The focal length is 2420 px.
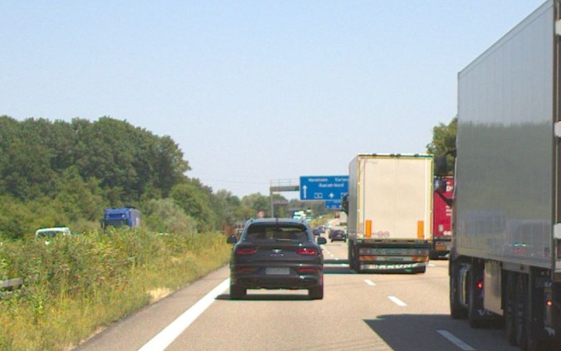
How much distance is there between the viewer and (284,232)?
163 feet

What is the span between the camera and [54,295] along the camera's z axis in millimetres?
32687

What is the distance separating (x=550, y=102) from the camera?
28342 millimetres

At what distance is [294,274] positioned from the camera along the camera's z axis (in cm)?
4925

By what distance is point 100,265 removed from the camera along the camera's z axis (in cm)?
4320
